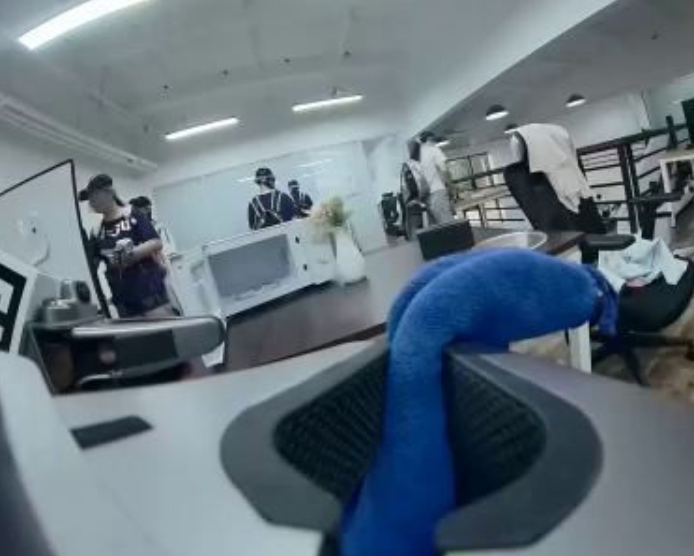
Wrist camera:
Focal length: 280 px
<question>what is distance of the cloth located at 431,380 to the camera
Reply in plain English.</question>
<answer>The cloth located at 431,380 is at a depth of 10.4 centimetres.</answer>
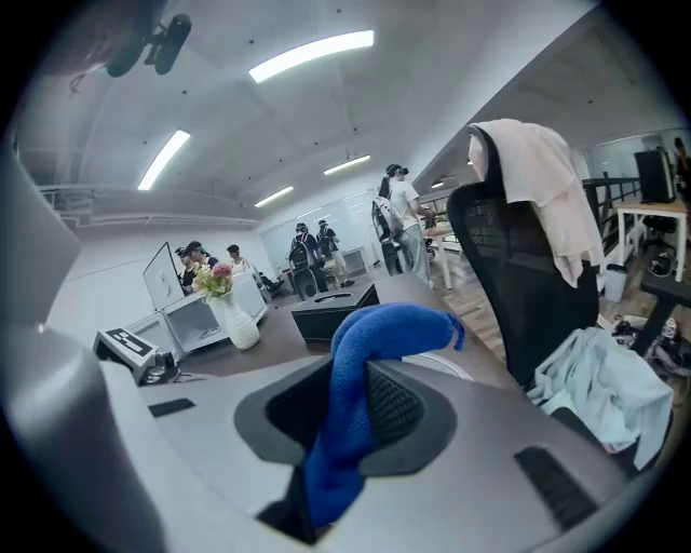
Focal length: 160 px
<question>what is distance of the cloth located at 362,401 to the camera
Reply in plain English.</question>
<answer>The cloth located at 362,401 is at a depth of 9.3 centimetres.</answer>
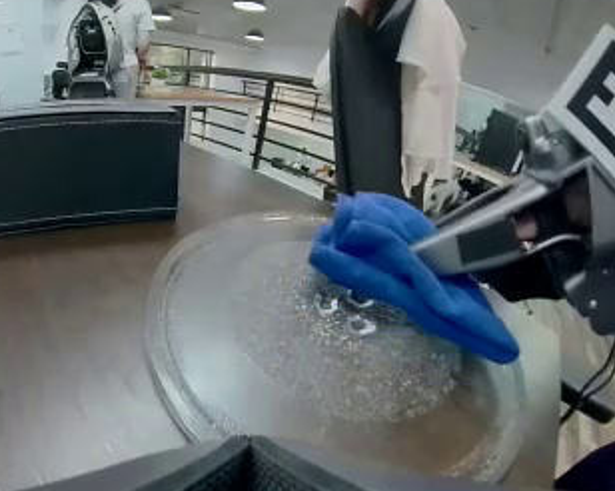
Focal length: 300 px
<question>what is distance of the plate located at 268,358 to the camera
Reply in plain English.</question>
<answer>The plate located at 268,358 is at a depth of 15.0 centimetres.</answer>
